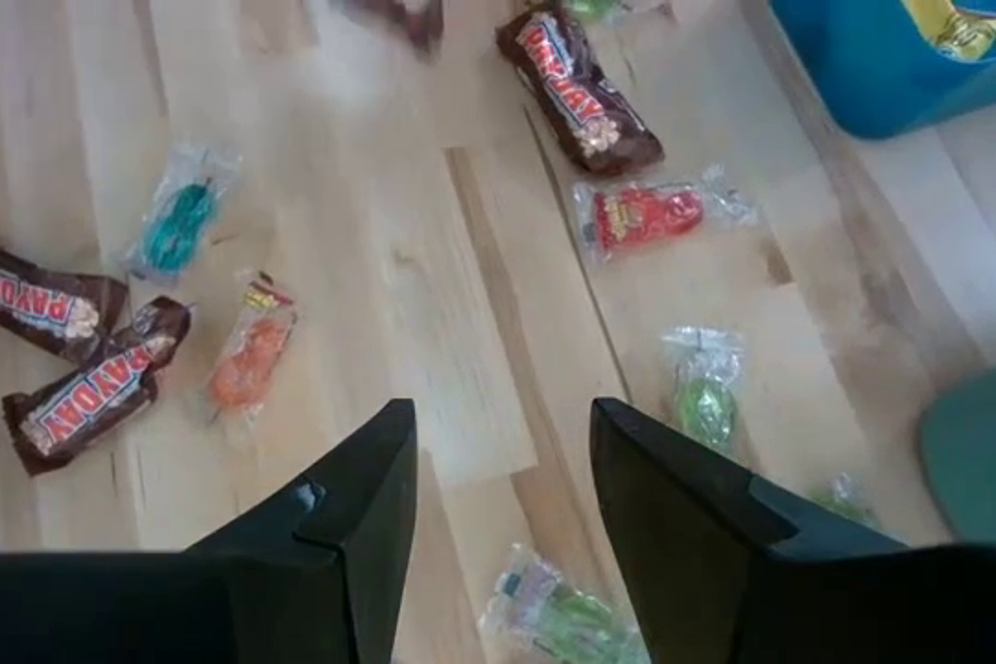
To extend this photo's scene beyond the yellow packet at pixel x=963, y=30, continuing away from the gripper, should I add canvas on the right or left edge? right
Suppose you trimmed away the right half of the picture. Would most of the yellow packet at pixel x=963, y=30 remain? no
